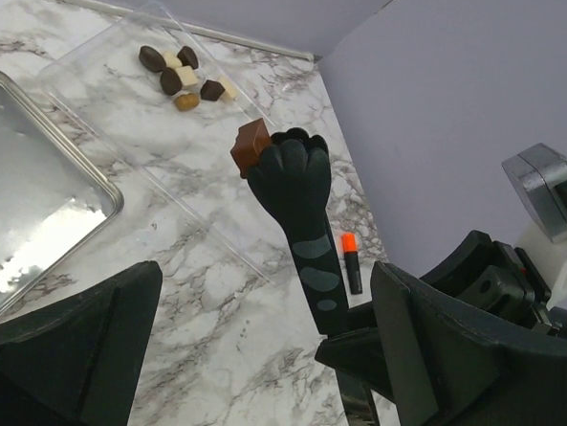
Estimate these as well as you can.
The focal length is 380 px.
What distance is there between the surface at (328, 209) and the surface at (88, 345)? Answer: About 58.9 centimeters
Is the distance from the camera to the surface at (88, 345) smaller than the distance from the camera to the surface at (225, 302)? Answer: Yes
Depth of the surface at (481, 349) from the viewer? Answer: About 6.8 centimeters
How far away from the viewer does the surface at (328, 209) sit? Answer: About 66.5 centimeters
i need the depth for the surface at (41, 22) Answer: About 41.8 centimeters
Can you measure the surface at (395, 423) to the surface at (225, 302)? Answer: About 36.4 centimeters
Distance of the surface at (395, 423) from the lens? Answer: About 59.0 centimeters
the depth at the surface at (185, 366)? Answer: About 40.1 centimeters
